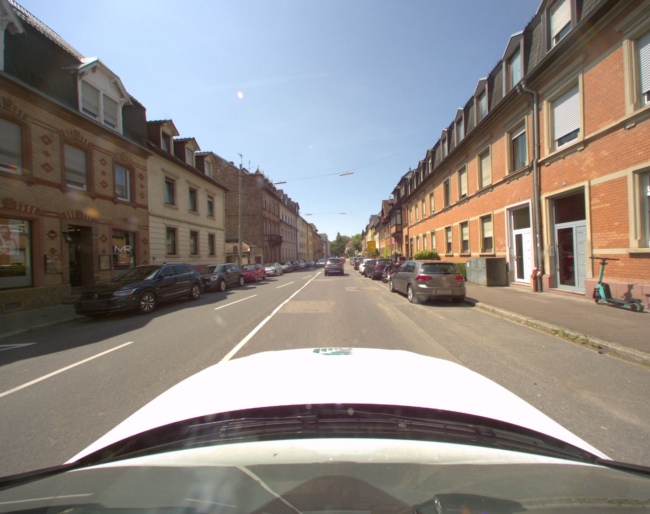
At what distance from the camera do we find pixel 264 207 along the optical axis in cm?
3479

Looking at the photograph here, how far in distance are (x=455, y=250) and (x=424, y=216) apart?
7824mm

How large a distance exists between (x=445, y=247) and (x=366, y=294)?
10016 millimetres

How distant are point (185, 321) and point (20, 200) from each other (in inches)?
310

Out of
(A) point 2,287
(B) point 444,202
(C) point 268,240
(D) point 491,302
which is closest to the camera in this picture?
(D) point 491,302

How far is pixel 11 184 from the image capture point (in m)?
8.24

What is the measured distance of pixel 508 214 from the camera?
10.6m

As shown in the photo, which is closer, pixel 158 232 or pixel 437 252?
pixel 158 232

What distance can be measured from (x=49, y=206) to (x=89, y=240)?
6.66 feet

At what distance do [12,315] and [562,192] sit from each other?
1861 cm

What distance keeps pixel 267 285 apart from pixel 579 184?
15388 millimetres

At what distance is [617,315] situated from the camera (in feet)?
18.1

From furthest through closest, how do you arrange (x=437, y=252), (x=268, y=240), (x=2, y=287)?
(x=268, y=240) > (x=437, y=252) > (x=2, y=287)

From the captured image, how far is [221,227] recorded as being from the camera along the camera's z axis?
73.5ft

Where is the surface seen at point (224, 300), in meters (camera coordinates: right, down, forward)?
(-4.70, 1.95, 10.85)

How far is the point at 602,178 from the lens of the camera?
22.0 ft

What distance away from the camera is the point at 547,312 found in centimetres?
606

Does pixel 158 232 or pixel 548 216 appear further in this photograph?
pixel 158 232

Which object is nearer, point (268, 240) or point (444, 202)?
point (444, 202)

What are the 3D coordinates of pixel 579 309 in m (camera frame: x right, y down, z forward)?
(6.35, 1.36, 6.17)

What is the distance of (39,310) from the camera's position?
8867mm

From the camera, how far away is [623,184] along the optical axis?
620 centimetres

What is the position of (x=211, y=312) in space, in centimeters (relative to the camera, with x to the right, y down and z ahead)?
(-390, 184, 802)
